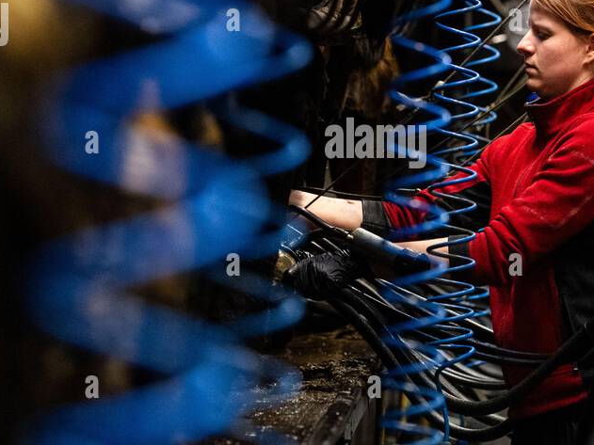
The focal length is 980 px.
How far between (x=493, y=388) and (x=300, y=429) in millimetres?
1526

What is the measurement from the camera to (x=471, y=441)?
12.0ft

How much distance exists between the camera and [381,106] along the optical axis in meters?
4.53

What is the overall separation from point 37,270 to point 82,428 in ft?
0.96

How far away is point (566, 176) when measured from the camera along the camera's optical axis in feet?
9.61

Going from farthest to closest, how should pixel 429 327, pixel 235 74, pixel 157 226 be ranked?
pixel 429 327, pixel 235 74, pixel 157 226

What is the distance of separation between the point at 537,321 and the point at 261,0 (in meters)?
1.64

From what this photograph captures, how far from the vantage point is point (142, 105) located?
1.55 meters

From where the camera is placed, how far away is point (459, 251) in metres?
3.18

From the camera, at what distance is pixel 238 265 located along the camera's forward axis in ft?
8.99

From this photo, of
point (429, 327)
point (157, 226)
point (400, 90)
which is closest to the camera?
point (157, 226)

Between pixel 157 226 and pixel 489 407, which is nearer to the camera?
pixel 157 226

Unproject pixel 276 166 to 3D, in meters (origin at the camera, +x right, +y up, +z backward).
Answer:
(-0.06, 0.16, -2.73)

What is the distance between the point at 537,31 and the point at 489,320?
5.29 feet

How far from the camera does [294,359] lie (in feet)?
12.2

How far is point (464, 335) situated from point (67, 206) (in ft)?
7.56

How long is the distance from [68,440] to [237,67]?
771 mm

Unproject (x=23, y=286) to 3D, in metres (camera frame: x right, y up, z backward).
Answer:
(-0.38, -0.09, -1.39)

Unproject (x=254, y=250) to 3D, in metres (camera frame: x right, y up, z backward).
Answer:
(-0.13, -0.08, -2.97)

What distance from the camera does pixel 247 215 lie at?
258cm

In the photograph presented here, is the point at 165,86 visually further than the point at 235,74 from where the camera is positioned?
No

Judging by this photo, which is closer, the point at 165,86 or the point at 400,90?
the point at 165,86

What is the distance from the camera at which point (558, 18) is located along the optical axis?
10.2ft
